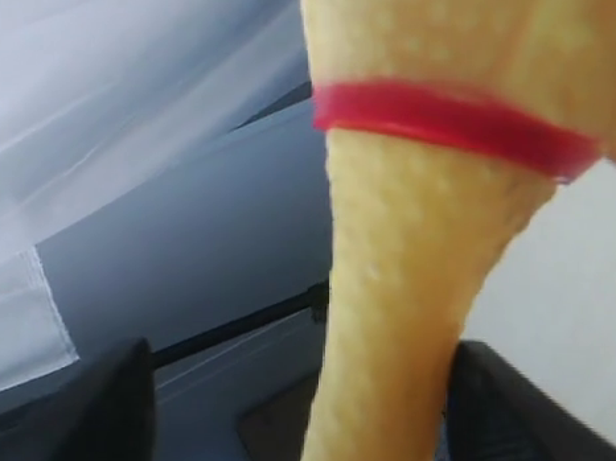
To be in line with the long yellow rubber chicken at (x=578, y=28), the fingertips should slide 0.039 m to the right.
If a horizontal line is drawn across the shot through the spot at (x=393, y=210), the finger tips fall below it.
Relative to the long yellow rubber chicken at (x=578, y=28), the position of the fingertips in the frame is lower.
